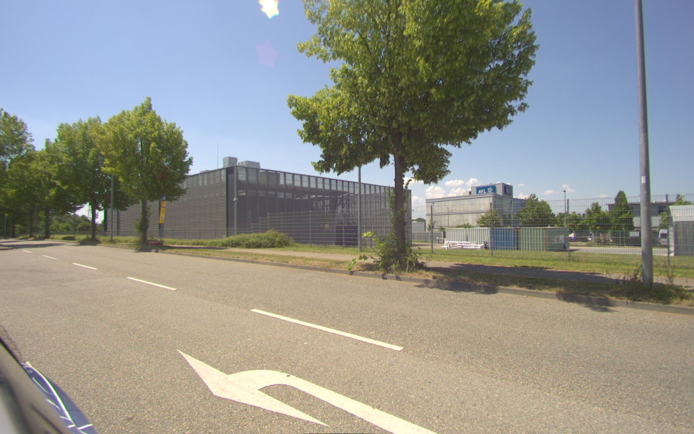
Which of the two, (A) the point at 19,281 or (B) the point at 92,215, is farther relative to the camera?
(B) the point at 92,215

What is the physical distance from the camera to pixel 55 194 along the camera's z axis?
1524 inches

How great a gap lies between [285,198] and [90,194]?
18.1 meters

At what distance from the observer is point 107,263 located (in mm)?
14194

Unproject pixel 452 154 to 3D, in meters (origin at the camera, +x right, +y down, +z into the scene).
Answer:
(3.18, -1.70, 10.38)

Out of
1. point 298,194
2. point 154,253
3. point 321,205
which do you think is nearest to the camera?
point 154,253

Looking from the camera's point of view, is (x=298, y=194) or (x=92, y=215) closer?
(x=92, y=215)

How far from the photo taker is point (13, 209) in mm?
48441

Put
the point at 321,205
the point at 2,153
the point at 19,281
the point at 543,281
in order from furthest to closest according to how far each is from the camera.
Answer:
1. the point at 321,205
2. the point at 2,153
3. the point at 19,281
4. the point at 543,281

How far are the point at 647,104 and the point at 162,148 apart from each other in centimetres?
2170

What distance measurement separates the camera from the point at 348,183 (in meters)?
48.9

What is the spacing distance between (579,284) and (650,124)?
9.93 feet

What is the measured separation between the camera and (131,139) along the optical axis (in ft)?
63.4

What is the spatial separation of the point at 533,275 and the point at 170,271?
34.0 ft

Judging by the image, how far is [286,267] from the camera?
37.4 feet

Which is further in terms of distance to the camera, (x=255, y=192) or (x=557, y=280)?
(x=255, y=192)

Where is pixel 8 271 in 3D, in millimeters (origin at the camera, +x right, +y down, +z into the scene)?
(-11039, 1805, 11961)

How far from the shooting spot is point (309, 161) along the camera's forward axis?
10621 mm

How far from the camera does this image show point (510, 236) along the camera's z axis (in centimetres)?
3581

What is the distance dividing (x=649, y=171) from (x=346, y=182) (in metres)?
42.9

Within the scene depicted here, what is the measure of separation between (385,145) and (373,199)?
141 ft

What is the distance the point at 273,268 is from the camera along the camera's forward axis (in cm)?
1139

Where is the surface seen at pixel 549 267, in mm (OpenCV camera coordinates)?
(6056, 1466, 10510)
